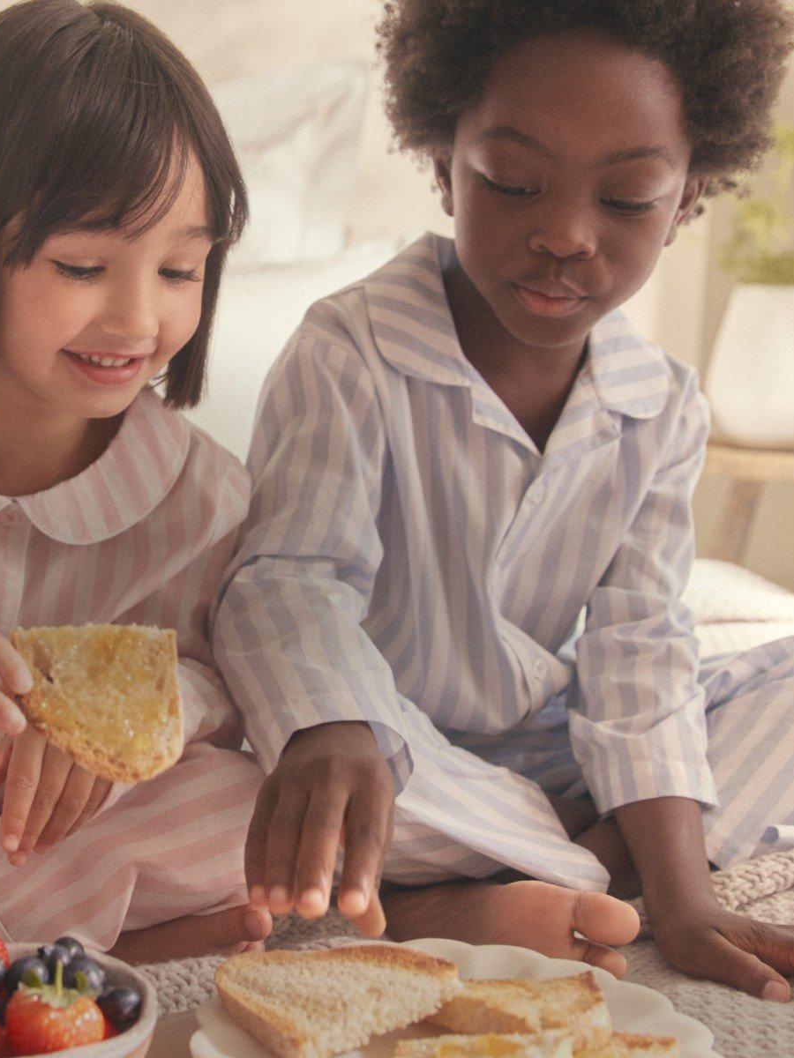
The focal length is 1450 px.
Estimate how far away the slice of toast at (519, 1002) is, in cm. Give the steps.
Edge pixels: (427, 1019), (607, 1006)
Real size: about 9.6 cm
Apparent size = sqrt((607 - 427)^2 + (1019 - 1006)^2) = 180 px
Distance = focal length * real size / apparent size = 1450 * 9.6 / 180 = 77.3 cm
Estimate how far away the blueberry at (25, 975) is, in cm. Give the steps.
Edge pixels: (3, 982), (47, 966)
Real size: about 2.2 cm
Apparent size = sqrt((47 - 3)^2 + (982 - 966)^2) = 47 px
Distance = focal length * real size / apparent size = 1450 * 2.2 / 47 = 67.9 cm
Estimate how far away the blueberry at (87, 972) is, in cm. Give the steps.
Edge pixels: (63, 975), (105, 975)
Real size: about 2.0 cm
Apparent size = 105 - 63 = 42 px
Distance = focal length * real size / apparent size = 1450 * 2.0 / 42 = 69.0 cm
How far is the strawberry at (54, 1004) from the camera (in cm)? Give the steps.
Edge pixels: (4, 1022), (105, 1022)
Real size: about 4.5 cm
Apparent size = 105 - 4 = 101 px
Distance = focal length * real size / apparent size = 1450 * 4.5 / 101 = 64.6 cm
